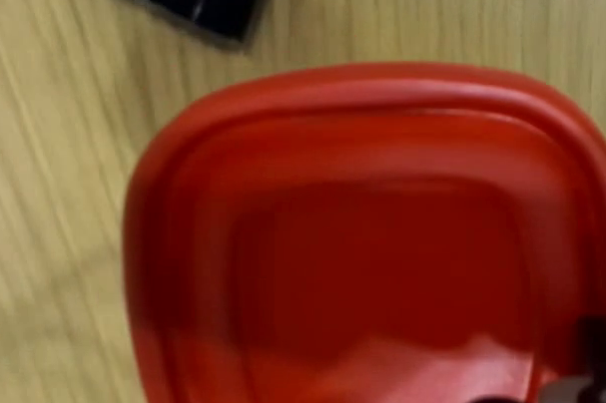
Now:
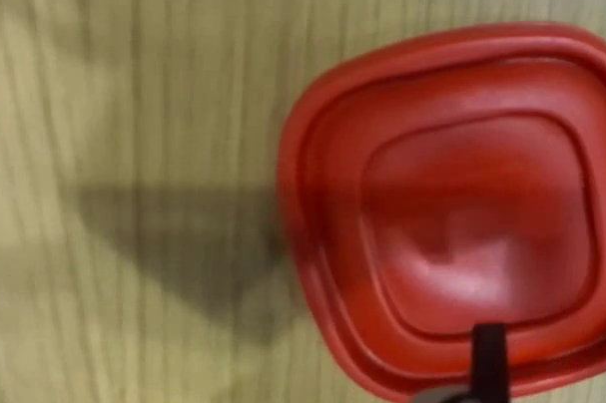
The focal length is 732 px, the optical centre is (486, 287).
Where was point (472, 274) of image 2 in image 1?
hidden
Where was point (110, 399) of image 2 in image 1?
out of view
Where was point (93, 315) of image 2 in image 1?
hidden
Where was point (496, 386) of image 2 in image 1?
on the gripper
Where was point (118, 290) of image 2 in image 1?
hidden
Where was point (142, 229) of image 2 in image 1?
hidden
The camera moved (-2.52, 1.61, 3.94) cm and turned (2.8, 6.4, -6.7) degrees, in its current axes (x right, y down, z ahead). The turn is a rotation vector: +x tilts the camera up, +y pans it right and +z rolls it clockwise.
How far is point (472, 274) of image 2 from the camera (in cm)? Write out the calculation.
Same point in image 1: hidden, so can't triangulate
Depth ≈ 21.9 cm
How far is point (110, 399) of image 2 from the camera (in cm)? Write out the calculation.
Same point in image 1: out of view, so can't triangulate
Depth ≈ 24.2 cm
